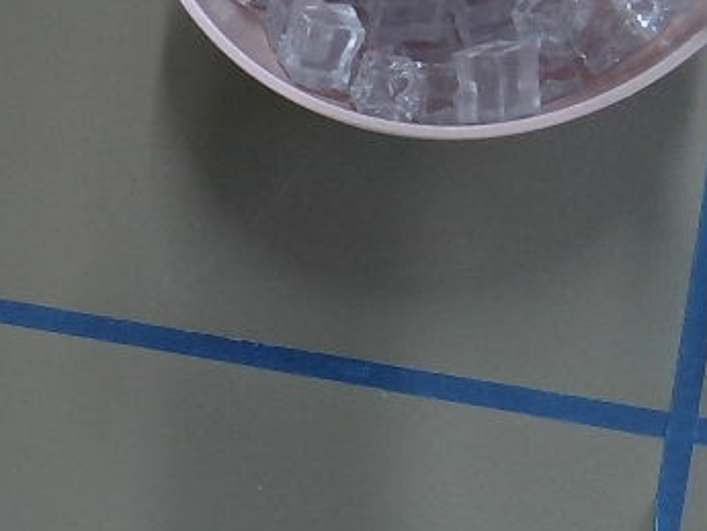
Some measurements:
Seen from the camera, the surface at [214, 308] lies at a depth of 14.8 in.
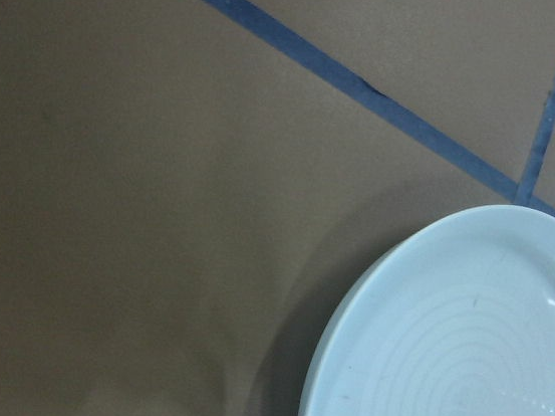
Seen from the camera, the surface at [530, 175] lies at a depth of 8.9 in.
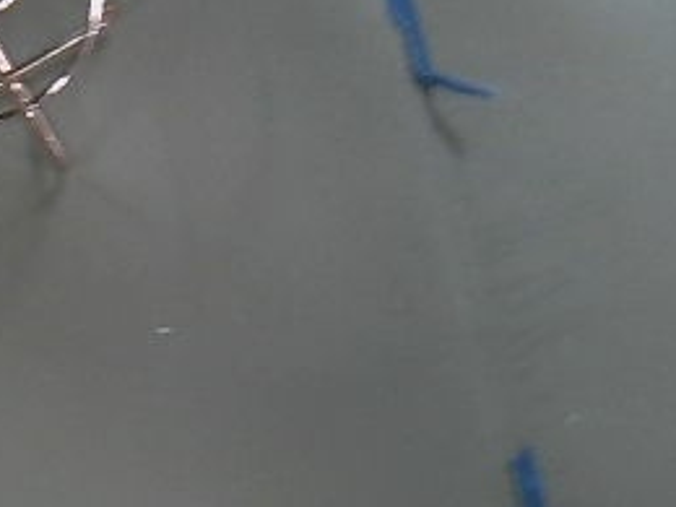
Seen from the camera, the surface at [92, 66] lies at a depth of 17.5 in.
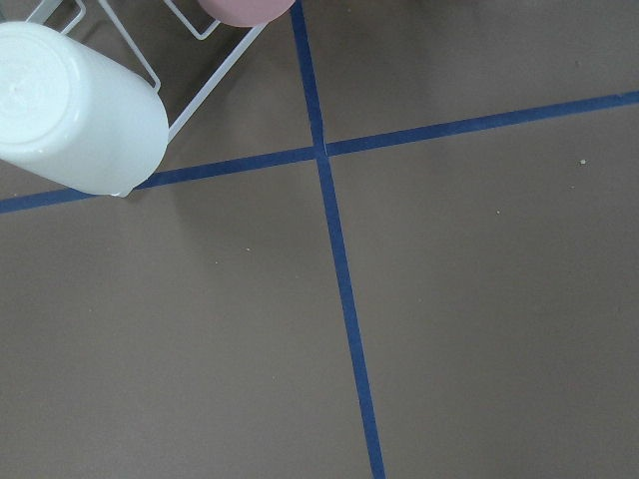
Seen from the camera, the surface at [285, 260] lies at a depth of 13.9 in.
